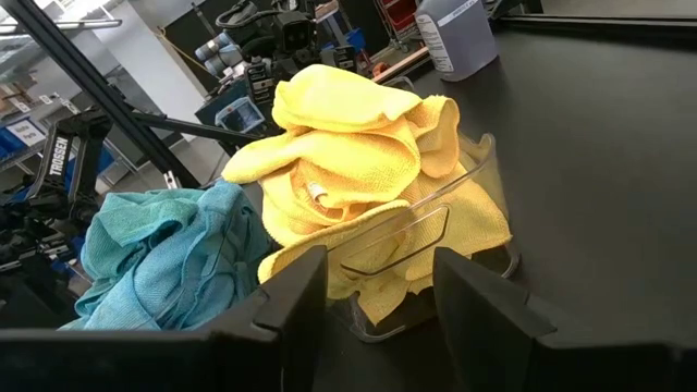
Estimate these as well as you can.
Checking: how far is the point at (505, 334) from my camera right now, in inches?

The camera is 2.6 in from the point at (505, 334).

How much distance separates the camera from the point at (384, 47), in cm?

487.5 cm or so.

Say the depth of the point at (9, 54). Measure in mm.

The camera is 3806 mm from the point at (9, 54).

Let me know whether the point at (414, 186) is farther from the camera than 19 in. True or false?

false

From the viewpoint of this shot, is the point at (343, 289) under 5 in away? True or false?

false

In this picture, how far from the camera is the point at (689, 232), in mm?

About 221 mm.

